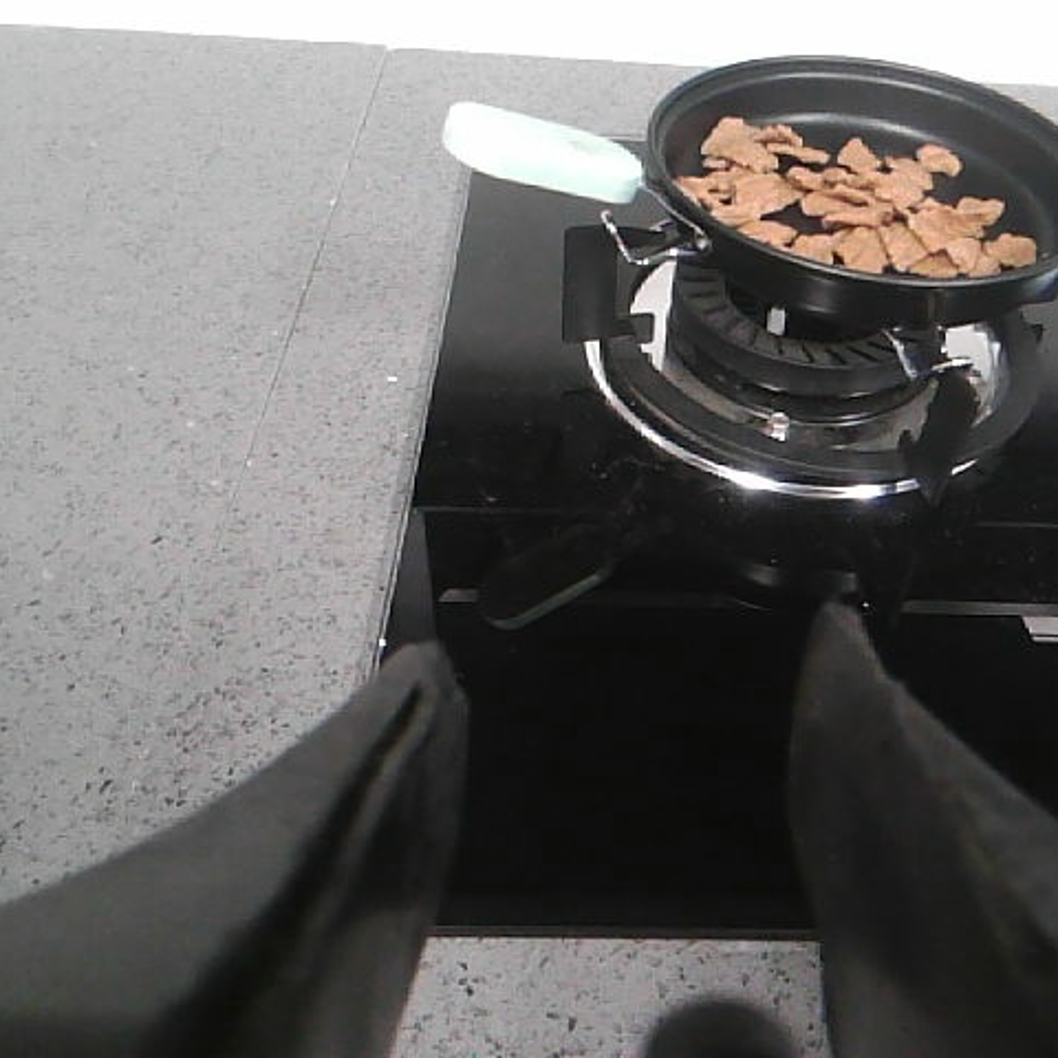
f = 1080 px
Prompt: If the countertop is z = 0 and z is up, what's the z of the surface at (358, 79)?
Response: approx. 0 mm

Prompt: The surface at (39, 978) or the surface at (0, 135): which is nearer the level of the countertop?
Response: the surface at (0, 135)

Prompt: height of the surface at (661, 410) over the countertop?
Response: approx. 16 mm

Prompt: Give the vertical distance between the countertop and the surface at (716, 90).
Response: approx. 85 mm

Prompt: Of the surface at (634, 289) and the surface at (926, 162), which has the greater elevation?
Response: the surface at (926, 162)

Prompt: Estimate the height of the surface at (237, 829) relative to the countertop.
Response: approx. 206 mm

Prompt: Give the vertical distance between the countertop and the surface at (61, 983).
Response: approx. 218 mm

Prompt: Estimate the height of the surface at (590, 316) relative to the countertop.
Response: approx. 32 mm

